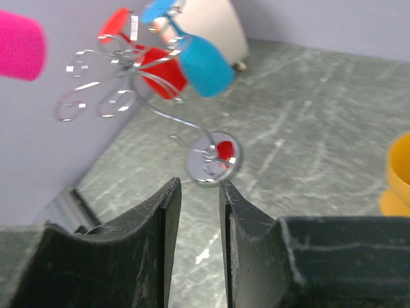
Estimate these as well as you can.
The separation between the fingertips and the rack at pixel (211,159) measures 446 millimeters.
